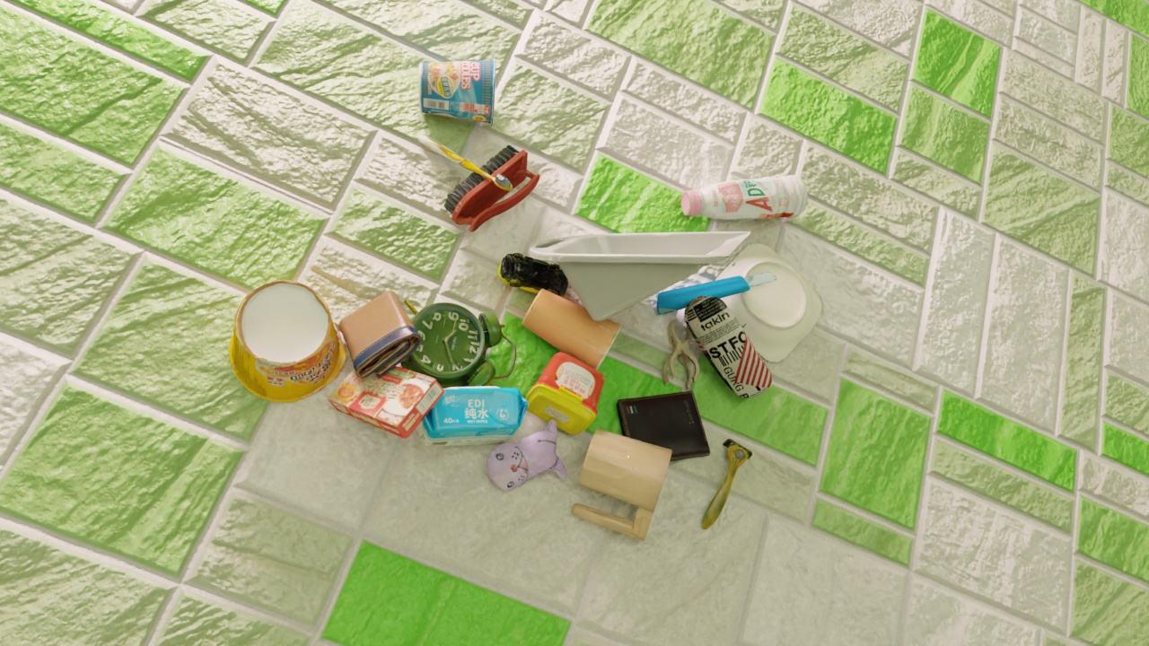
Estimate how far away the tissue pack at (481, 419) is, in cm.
104.8
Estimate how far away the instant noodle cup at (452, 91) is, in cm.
121.1
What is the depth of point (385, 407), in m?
1.00
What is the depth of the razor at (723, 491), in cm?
114.7
